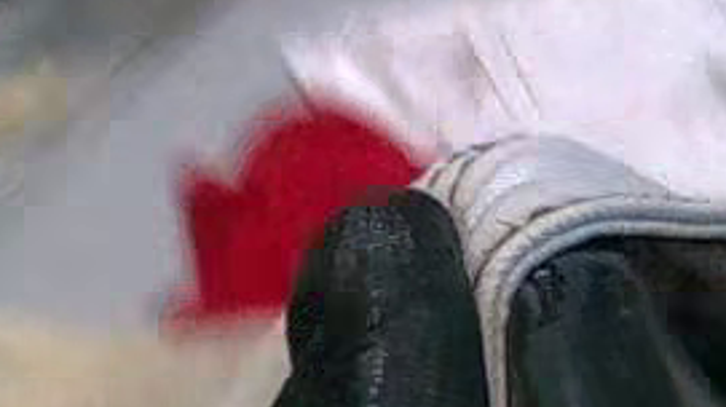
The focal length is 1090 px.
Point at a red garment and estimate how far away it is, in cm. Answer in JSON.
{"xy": [309, 161], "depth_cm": 42.8}
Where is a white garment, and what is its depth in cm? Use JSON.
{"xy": [638, 57], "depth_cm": 41.1}
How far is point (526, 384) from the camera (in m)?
0.069
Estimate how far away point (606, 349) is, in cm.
6.9
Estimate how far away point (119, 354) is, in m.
0.405
